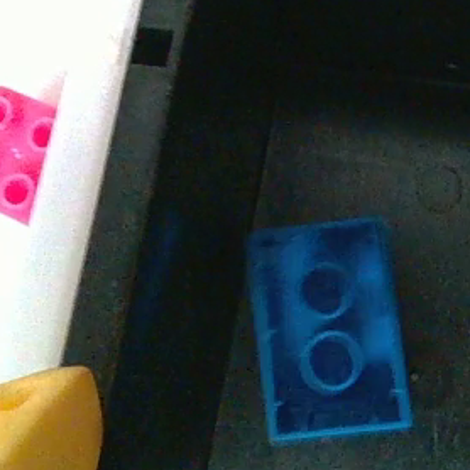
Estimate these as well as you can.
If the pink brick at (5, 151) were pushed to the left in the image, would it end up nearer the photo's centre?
no

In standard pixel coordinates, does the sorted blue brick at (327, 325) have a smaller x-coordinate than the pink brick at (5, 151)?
no

